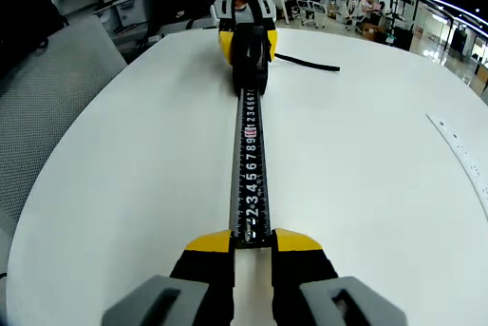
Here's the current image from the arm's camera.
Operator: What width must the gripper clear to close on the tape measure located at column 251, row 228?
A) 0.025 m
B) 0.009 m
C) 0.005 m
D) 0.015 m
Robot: A) 0.025 m
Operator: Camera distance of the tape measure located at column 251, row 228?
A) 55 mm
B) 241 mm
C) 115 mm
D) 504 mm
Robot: C) 115 mm
